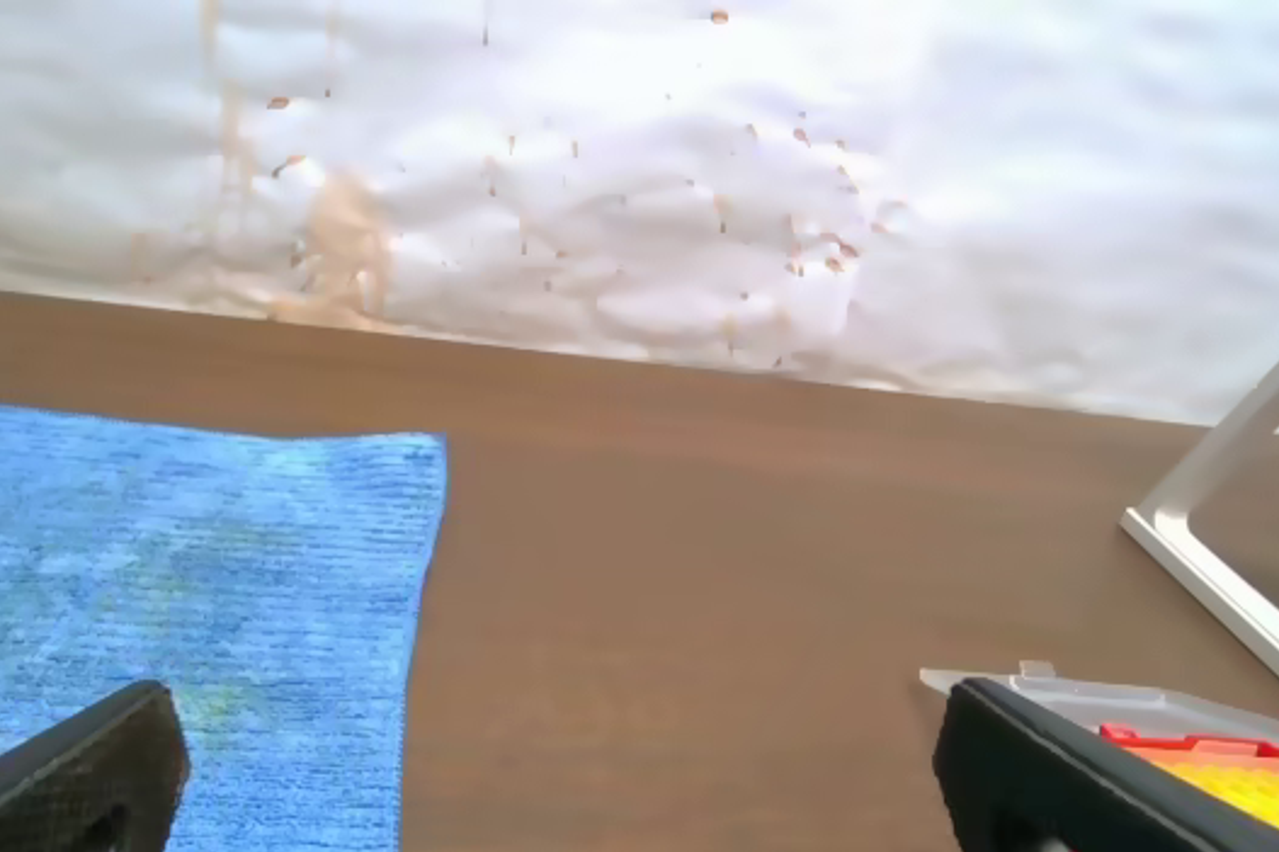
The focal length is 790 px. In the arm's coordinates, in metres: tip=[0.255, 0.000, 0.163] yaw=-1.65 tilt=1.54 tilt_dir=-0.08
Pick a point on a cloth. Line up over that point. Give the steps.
Cloth: at (42, 557)
Where the gripper would land: below the image
Error right in the image ≈ -0.217 m
Error up in the image ≈ 0.199 m
Image right, in the arm's axes = (cos(yaw), sin(yaw)) = (cos(-1.65), sin(-1.65)) = (-0.079, -0.997)
Image up, in the arm's axes = (-sin(yaw), cos(yaw)) = (0.997, -0.079)
Move = error right × image right + error up × image up = -0.217 × (-0.079, -0.997) + 0.199 × (0.997, -0.079) = (0.216, 0.201) m
Target = tip + move = (0.255, 0.000) + (0.216, 0.201) = (0.471, 0.201) m
Distance to move = √(0.216² + 0.201²) = 0.295 m
Lined up to begin with (within 0.02 m)? 0.295 ≥ 0.02, so no
